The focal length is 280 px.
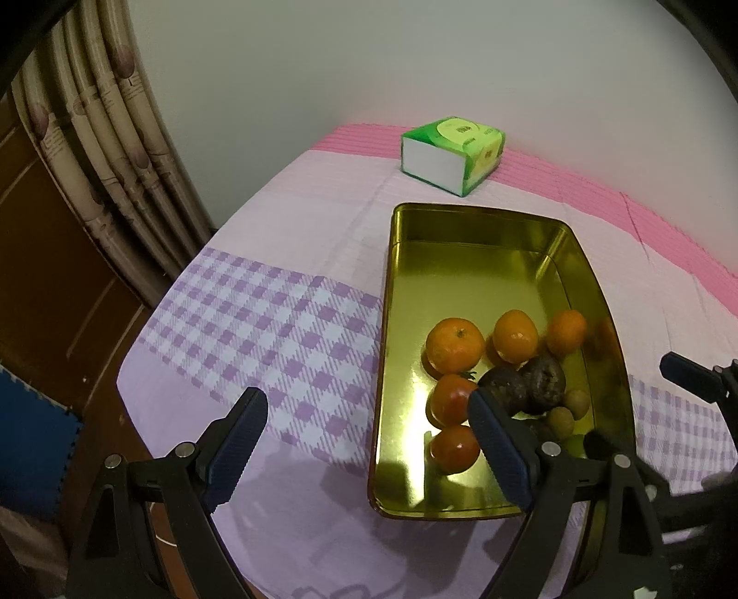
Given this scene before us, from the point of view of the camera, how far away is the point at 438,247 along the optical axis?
26.6cm

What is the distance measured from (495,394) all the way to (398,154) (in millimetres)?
370

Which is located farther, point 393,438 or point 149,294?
point 149,294

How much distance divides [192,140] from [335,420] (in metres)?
0.938

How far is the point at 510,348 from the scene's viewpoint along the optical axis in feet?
0.598

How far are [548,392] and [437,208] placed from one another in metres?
0.175

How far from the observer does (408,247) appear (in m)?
0.267

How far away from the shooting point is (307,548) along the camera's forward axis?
0.451 ft

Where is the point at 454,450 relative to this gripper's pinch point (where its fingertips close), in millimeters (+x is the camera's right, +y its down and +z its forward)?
(50, 44, 16)

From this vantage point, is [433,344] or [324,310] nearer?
[433,344]

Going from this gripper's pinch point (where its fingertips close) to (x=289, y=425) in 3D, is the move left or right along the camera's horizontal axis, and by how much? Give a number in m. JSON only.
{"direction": "left", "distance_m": 0.055}

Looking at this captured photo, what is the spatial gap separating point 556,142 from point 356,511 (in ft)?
1.891

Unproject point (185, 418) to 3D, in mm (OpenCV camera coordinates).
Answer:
(-152, 87, 191)

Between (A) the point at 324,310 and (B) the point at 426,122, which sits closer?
(A) the point at 324,310

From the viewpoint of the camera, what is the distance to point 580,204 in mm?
311

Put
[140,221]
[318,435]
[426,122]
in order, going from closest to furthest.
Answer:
1. [318,435]
2. [426,122]
3. [140,221]

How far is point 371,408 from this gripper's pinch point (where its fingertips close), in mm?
67

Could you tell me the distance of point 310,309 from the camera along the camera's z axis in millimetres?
237

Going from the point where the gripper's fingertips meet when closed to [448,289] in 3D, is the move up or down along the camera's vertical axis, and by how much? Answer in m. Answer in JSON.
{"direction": "up", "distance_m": 0.056}

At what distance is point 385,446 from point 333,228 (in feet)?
0.722

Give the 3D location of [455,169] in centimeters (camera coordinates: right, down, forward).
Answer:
(10.4, -17.0, 29.2)

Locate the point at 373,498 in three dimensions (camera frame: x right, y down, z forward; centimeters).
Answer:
(0.3, 9.1, 11.9)

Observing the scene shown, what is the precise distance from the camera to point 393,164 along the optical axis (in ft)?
1.205

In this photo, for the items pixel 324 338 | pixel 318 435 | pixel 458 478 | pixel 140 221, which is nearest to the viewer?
pixel 458 478

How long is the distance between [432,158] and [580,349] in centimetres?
26.7

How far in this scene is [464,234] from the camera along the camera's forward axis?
10.05 inches

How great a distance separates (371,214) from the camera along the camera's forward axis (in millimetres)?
304
